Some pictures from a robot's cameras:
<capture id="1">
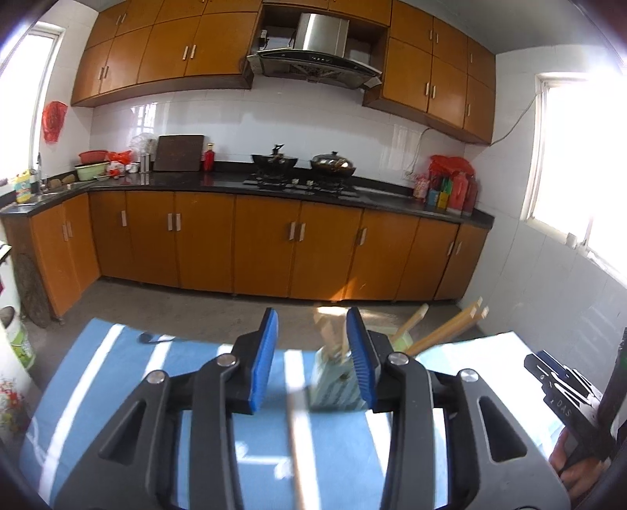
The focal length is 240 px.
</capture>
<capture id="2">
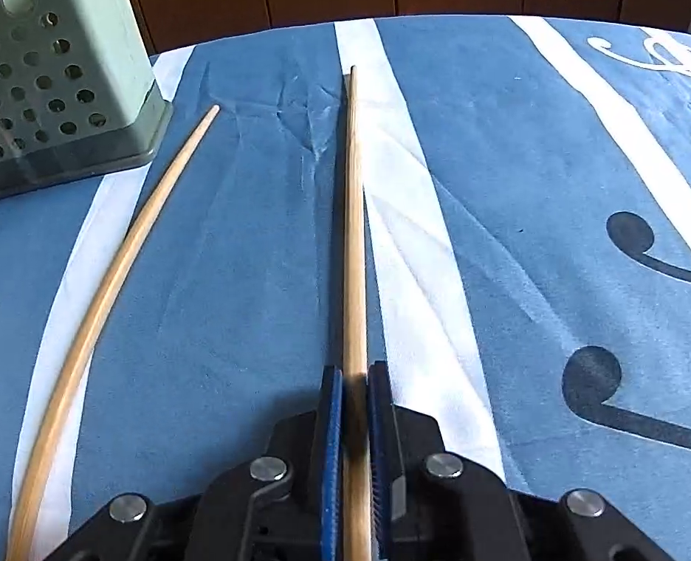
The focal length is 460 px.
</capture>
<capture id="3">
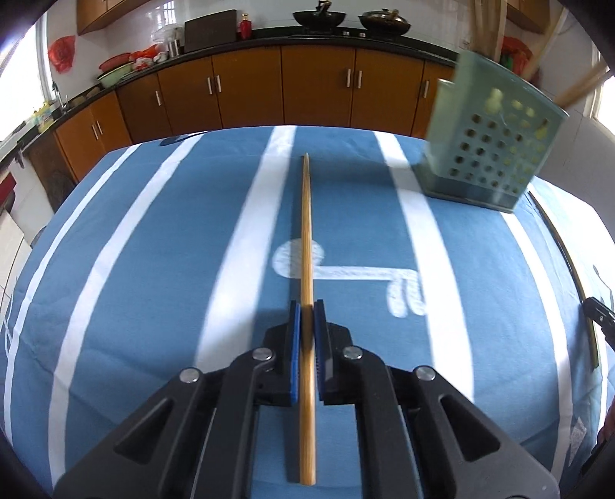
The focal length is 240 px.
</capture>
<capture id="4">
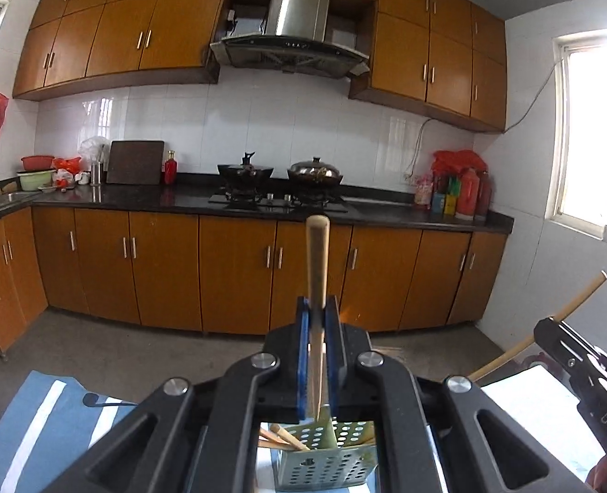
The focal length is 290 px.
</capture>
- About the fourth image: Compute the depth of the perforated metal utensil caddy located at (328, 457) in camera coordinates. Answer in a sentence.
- The camera depth at the perforated metal utensil caddy located at (328, 457) is 0.25 meters.
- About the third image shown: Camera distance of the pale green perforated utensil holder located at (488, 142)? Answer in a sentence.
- From where the picture was taken, the pale green perforated utensil holder located at (488, 142) is about 0.14 meters away.
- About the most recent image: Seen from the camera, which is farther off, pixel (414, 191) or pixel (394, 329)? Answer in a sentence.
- Of the pair pixel (414, 191) and pixel (394, 329), the one farther out is pixel (414, 191).
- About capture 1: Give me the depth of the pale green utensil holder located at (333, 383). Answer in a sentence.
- The z-distance from the camera to the pale green utensil holder located at (333, 383) is 0.30 meters.
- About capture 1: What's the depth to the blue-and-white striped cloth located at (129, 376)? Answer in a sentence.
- The blue-and-white striped cloth located at (129, 376) lies at roughly 0.30 meters from the camera.
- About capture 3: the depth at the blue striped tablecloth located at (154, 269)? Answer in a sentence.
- By my estimate, the blue striped tablecloth located at (154, 269) is 0.15 meters from the camera.
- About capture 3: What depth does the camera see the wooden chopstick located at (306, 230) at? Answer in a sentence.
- The picture puts the wooden chopstick located at (306, 230) at a depth of 0.16 meters.
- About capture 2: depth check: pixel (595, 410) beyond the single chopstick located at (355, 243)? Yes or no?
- No.
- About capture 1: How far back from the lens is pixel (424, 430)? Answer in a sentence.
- The camera is separated from pixel (424, 430) by 0.05 meters.
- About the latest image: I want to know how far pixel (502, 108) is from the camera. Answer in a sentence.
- The estimated depth of pixel (502, 108) from the camera is 1.50 meters.
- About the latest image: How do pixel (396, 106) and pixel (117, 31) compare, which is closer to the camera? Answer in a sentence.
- Comparing pixel (396, 106) with pixel (117, 31), the nearer to the camera is pixel (117, 31).
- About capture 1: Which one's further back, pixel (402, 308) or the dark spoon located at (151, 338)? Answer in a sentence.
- In terms of distance to the camera, between pixel (402, 308) and the dark spoon located at (151, 338) the larger belongs to pixel (402, 308).
